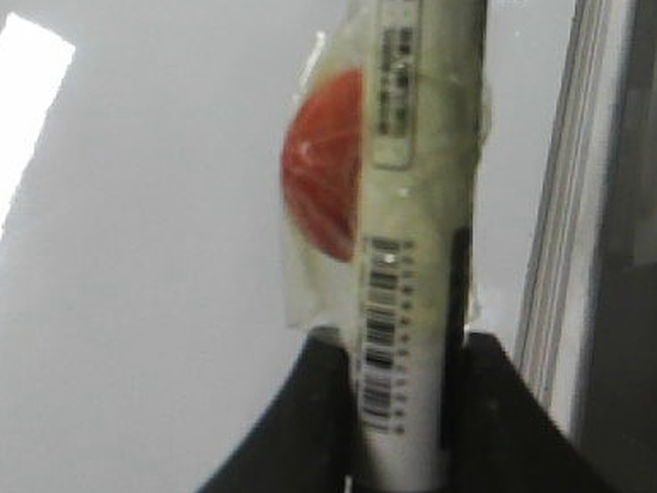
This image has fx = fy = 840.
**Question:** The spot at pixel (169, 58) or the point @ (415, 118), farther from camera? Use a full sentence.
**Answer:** Ranking the spot at pixel (169, 58) and the point @ (415, 118) by depth, the farther comes out as the spot at pixel (169, 58).

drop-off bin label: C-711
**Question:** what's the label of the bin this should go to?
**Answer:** it should go to the bin labelled C-711.

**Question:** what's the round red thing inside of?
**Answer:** clear plastic wrapping

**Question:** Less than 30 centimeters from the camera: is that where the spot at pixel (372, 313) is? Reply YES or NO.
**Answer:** YES

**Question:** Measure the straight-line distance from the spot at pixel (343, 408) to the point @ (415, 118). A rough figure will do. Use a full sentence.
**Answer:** The distance separating the spot at pixel (343, 408) and the point @ (415, 118) is roughly 3 centimeters.

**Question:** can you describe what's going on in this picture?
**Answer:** a dark gripper at the bottom is up against a long, pale packaged item with a barcode on it. behind it, a round red thing in clear plastic sits over a smooth whitish surface. there's a glare spot on the left and a ridged metal-looking edge on the right.

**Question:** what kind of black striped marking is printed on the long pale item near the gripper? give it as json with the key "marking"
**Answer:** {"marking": "barcode"}

